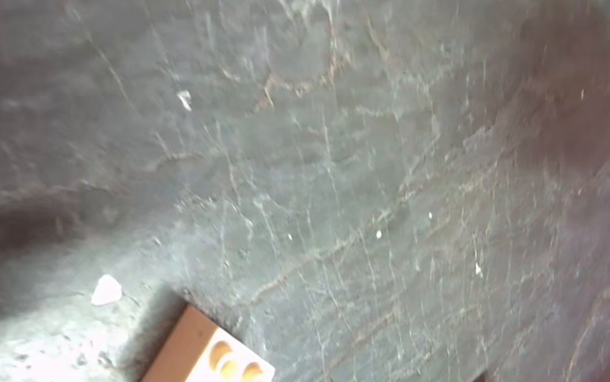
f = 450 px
the surface at (193, 230) camera distance = 14.6 centimetres
far object the surface at (298, 32) vs the surface at (127, 188) = The surface at (298, 32)
lens-to-surface at (468, 132) distance = 25.3 centimetres
distance the surface at (468, 132) to the surface at (36, 138) = 20.8 centimetres
